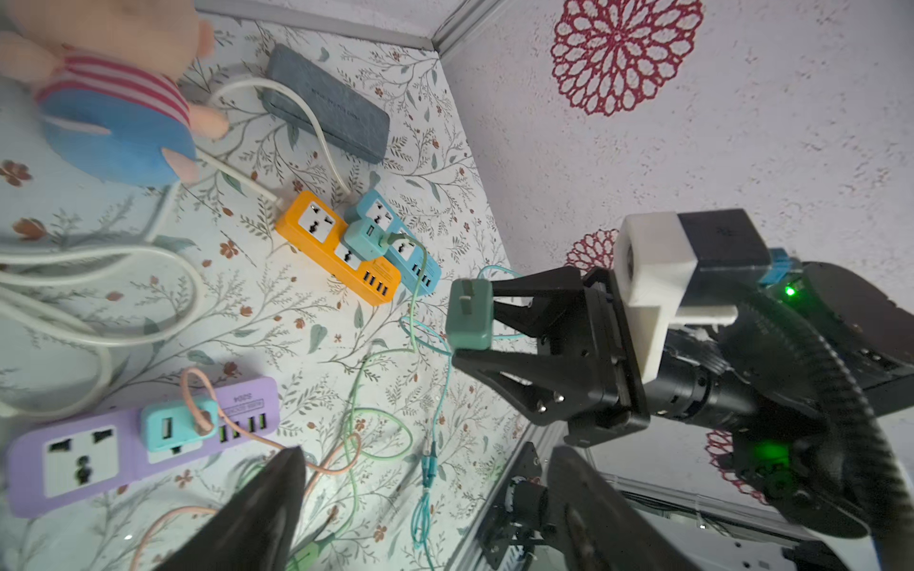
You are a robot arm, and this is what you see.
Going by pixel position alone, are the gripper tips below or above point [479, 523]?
Above

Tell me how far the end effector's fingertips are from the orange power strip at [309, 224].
Approximately 30 cm

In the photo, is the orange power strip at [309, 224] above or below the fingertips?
Above

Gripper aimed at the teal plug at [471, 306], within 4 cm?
Yes

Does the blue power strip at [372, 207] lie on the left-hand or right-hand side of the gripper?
Left

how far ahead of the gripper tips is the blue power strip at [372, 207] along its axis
Approximately 34 cm

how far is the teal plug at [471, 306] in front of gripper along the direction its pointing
Approximately 11 cm

